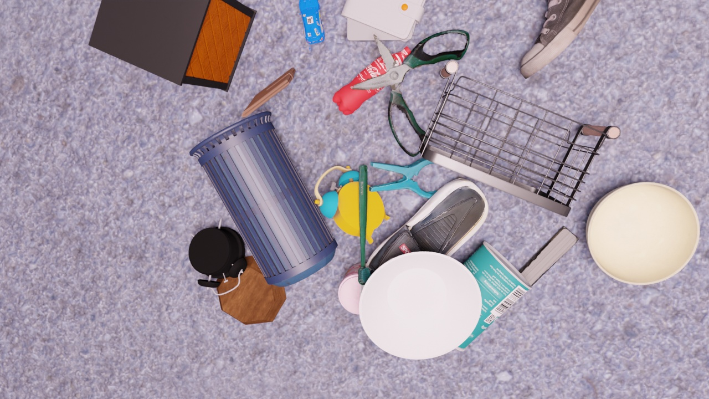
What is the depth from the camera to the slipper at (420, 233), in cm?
77.6
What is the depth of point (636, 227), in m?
0.725
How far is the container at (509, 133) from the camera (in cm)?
71.9
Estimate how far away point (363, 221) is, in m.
0.767
